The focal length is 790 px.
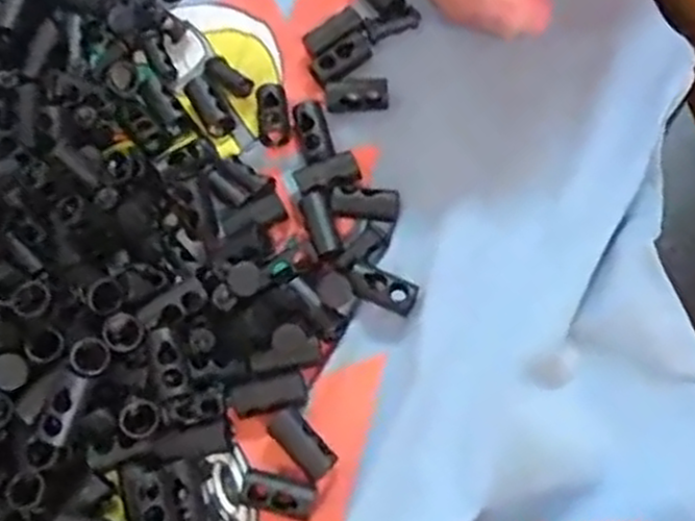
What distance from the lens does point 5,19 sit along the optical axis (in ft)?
0.781

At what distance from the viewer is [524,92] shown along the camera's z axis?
22.7 centimetres

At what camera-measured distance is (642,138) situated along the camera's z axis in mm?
213

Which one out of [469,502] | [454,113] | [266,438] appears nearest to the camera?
[469,502]

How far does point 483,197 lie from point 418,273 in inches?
1.12

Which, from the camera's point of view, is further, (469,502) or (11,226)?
(11,226)

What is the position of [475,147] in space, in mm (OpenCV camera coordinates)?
(36, -32, 222)

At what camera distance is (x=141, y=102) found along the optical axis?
23.6cm

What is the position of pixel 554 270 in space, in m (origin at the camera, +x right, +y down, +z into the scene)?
(0.052, 0.002, 0.197)

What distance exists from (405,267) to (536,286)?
35 mm

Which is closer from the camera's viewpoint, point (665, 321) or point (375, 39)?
point (665, 321)

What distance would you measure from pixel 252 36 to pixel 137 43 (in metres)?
0.035

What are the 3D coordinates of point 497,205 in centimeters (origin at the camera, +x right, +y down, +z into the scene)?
(4.0, -1.5, 21.1)

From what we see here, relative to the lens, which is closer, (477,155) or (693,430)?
(693,430)

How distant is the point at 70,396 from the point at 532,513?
11.3 centimetres

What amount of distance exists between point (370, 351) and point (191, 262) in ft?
0.179

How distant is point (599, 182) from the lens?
0.209 m

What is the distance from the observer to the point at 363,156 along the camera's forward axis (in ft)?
0.738

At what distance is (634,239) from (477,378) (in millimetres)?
56

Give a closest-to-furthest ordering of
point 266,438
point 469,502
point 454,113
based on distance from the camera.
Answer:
point 469,502 → point 266,438 → point 454,113

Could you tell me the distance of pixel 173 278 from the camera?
20.7 cm

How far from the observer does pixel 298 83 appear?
0.237 m

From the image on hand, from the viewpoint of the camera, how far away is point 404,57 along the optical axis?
9.28 inches
